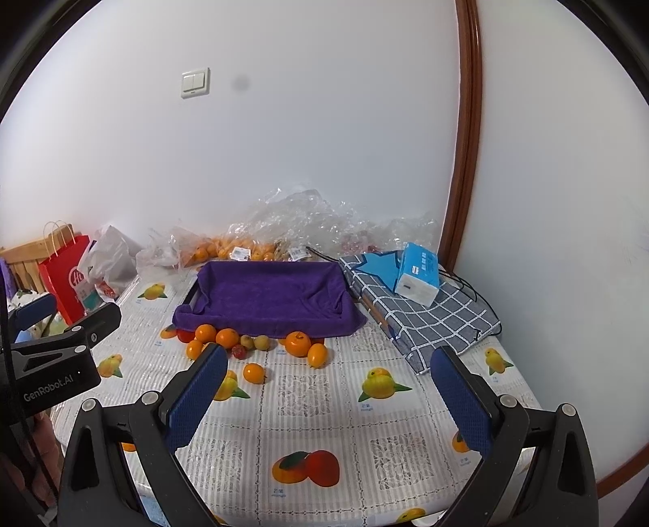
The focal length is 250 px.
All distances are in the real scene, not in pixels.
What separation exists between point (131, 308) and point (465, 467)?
0.713 metres

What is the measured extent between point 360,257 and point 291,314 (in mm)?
223

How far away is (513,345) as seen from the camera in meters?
0.492

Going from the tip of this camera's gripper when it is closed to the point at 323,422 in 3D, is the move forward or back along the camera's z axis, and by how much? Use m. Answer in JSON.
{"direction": "forward", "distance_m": 0.172}

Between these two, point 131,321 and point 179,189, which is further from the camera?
point 179,189

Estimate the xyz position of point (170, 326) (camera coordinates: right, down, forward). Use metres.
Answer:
(-0.320, 0.103, 0.426)

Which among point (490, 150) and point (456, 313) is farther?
point (490, 150)

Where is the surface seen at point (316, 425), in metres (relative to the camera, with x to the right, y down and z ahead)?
(-0.017, 0.203, 0.297)

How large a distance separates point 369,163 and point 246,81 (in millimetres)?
427

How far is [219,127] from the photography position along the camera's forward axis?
21.91 inches

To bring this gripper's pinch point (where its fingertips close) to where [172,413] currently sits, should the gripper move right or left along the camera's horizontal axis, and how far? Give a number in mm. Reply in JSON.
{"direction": "left", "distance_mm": 51}

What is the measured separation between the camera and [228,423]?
0.282 metres

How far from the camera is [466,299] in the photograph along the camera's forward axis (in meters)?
0.506

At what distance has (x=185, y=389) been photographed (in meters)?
0.071

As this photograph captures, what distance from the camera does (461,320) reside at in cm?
45.8

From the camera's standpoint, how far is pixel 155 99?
0.464m

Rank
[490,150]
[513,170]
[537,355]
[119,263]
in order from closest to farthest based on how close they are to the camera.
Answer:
[537,355] < [513,170] < [490,150] < [119,263]

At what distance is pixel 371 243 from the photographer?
0.696 meters

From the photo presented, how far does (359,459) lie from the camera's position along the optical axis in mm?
254

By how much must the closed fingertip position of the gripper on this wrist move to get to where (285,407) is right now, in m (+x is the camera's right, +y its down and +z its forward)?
(-0.063, 0.151, 0.188)

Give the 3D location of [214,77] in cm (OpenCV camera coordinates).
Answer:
(-31.8, -55.0, 47.3)

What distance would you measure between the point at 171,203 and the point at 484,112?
3.245ft

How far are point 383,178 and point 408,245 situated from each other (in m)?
0.229

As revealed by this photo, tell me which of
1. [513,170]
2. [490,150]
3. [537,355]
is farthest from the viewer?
[490,150]

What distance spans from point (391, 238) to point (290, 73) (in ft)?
1.845

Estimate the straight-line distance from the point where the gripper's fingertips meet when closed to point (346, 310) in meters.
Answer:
0.341

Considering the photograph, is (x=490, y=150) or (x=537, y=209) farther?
(x=490, y=150)
